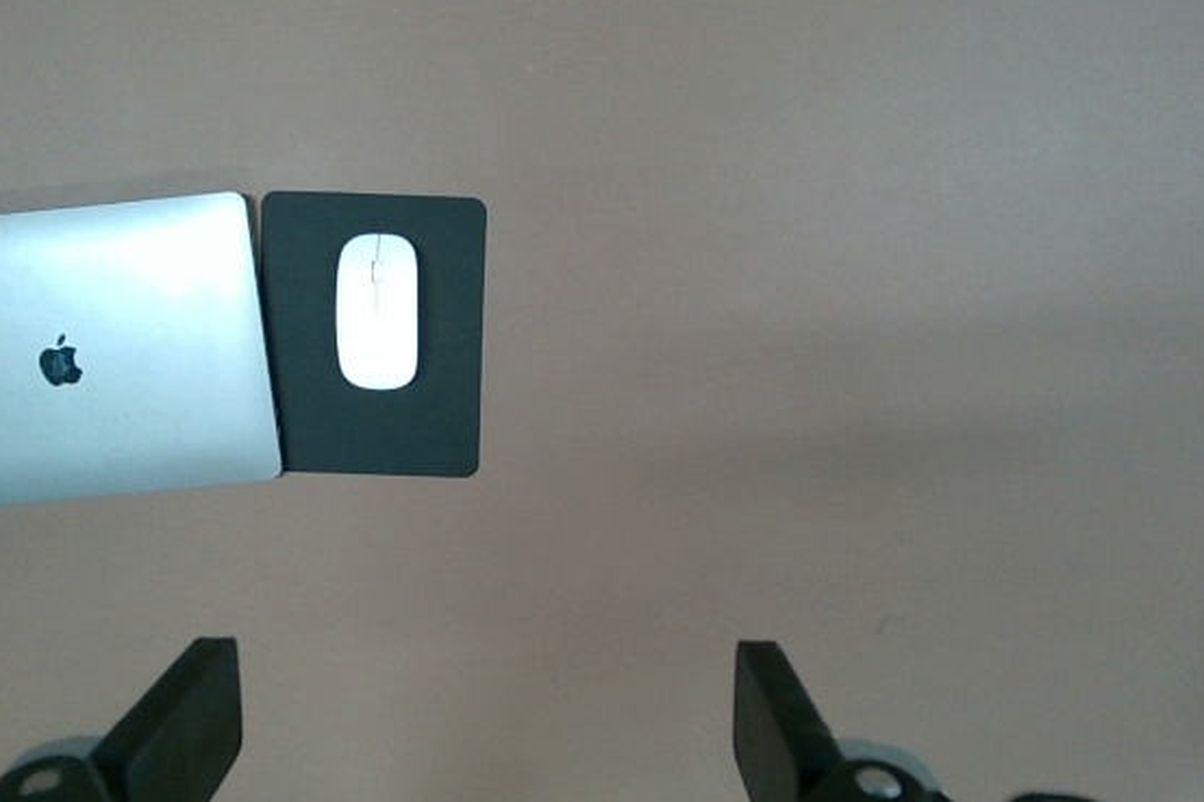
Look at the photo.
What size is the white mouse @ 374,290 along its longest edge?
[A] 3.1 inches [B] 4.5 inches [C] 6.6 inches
[B]
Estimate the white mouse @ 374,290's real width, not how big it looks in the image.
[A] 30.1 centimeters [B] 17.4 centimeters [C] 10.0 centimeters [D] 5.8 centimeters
[D]
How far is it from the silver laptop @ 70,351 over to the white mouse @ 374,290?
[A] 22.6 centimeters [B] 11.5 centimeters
[A]
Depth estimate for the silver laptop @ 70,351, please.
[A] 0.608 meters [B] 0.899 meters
[A]
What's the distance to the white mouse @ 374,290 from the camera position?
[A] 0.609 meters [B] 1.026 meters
[A]
